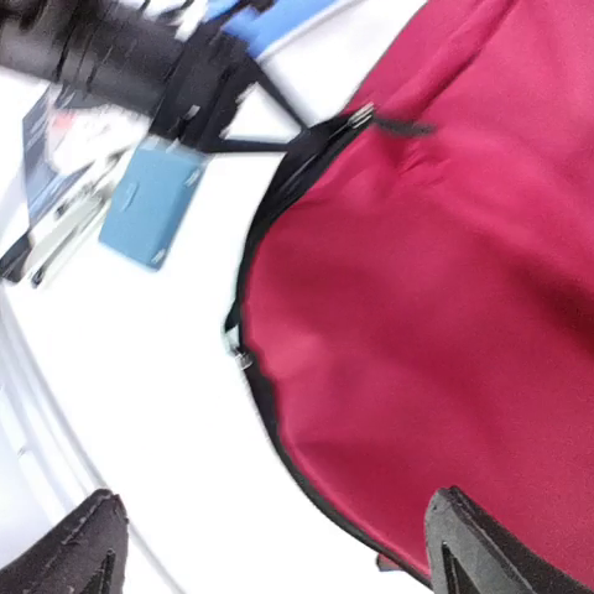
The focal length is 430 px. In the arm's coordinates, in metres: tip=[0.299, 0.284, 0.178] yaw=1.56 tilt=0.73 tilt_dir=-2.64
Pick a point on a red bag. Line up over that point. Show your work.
Red bag: at (475, 285)
Spot straight below the gripper: (383, 434)
Gap right in the image: about 0.051 m
Gap up in the image: about 0.078 m
Image right, in the arm's axes = (cos(yaw), sin(yaw)) = (cos(1.56), sin(1.56)) = (0.011, 1.000)
Image up, in the arm's axes = (-sin(yaw), cos(yaw)) = (-1.000, 0.011)
Move = gap right * image right + gap up * image up = 0.051 * (0.011, 1.000) + 0.078 * (-1.000, 0.011) = (-0.077, 0.052) m
New position = tip + move = (0.299, 0.284) + (-0.077, 0.052) = (0.222, 0.336) m
Length of the move = sqrt((-0.077)^2 + 0.052^2) = 0.093 m
Lined up before moving (within 0.02 m)? 0.093 >= 0.02, so no
